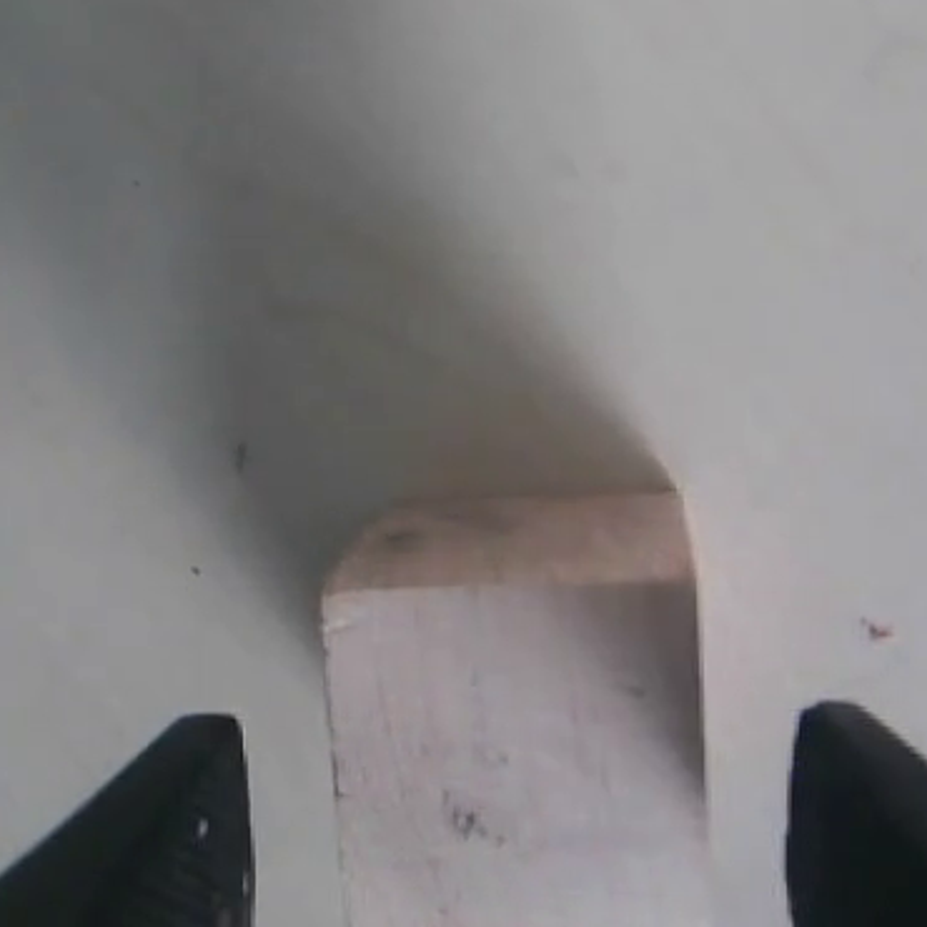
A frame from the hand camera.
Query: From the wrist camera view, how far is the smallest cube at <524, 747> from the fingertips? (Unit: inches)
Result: The fingertips are 0.3 inches from the smallest cube at <524, 747>.
